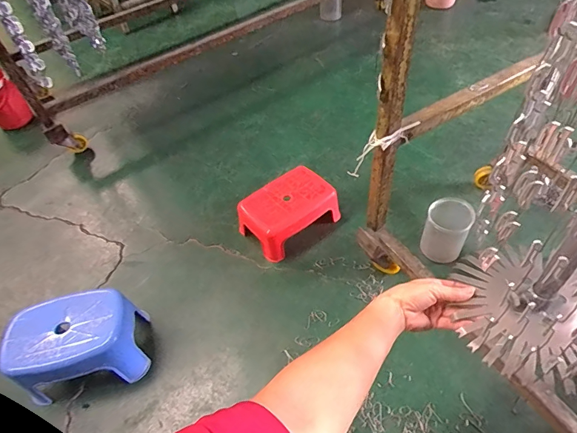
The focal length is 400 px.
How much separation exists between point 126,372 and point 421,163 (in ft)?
3.23

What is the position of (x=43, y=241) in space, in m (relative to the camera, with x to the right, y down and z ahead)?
(-0.661, 0.066, 1.098)

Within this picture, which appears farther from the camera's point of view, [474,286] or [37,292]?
[37,292]

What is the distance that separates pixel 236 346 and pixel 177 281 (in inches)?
9.04

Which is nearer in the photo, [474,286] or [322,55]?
[474,286]

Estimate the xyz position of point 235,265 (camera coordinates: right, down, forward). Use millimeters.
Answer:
(-135, 127, 1032)

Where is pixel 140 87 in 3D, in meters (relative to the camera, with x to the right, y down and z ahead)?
(-0.521, -0.456, 1.432)

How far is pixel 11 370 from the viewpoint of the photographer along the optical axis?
2.502 feet

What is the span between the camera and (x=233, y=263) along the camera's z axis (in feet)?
3.40

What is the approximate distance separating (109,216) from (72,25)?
75.4cm

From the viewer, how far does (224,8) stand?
2.11m

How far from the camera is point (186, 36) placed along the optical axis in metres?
2.06

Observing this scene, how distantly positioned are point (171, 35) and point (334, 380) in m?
2.03

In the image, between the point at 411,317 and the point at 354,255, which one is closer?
the point at 411,317

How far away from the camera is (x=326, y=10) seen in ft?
6.11

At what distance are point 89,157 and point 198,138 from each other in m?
0.35

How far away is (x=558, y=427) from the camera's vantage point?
0.62 m

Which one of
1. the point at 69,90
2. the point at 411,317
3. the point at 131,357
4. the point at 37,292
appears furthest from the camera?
the point at 69,90

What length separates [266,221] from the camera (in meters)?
1.00

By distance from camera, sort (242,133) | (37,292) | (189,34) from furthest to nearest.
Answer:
(189,34), (242,133), (37,292)

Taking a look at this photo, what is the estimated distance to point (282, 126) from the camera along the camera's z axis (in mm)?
1403

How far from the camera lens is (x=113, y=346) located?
0.78 m

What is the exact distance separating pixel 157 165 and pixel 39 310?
59.8 centimetres
